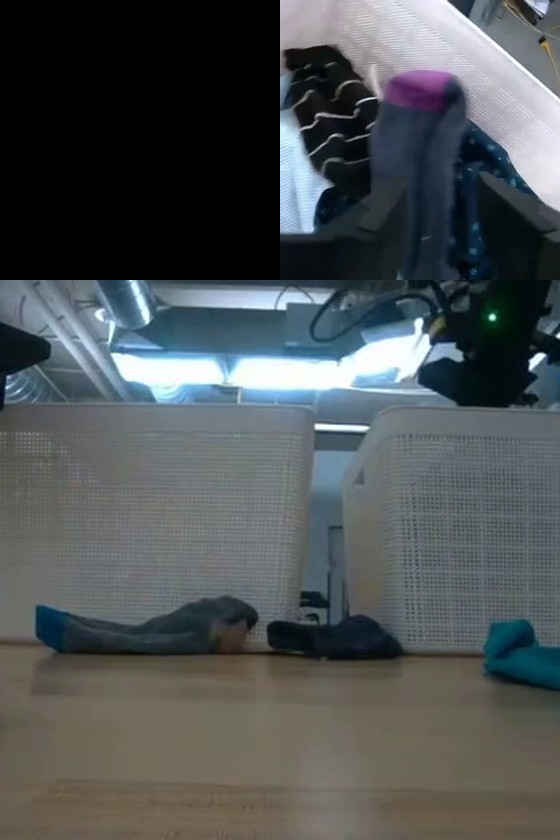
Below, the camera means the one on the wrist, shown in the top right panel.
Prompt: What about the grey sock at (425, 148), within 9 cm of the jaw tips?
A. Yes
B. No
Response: A.

